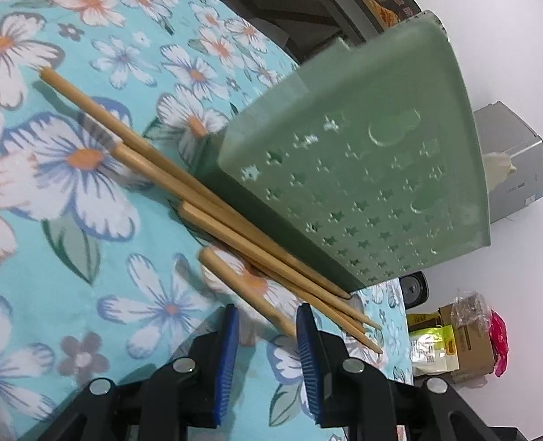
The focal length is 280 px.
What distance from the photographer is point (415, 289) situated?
1533 mm

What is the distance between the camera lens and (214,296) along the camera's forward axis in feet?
0.400

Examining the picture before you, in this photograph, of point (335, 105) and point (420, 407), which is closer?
point (420, 407)

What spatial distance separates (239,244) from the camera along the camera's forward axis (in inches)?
5.55

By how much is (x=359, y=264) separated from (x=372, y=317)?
3.15 inches

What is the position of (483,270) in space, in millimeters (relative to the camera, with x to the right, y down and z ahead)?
(1628, 329, 1657)

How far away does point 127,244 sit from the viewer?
0.324 feet

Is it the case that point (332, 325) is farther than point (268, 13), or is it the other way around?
point (268, 13)

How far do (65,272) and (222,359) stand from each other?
2.40 inches

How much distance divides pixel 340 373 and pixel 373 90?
0.107 m

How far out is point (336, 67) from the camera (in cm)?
10.6

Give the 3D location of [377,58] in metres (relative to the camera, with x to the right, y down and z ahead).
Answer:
(0.042, -0.067, 0.093)

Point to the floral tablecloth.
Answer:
[16, 259]

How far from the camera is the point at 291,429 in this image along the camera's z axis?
112 millimetres

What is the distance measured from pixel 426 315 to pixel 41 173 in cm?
207.8

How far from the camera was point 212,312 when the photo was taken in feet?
0.383

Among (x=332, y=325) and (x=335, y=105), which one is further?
(x=332, y=325)

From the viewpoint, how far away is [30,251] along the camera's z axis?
6.6cm
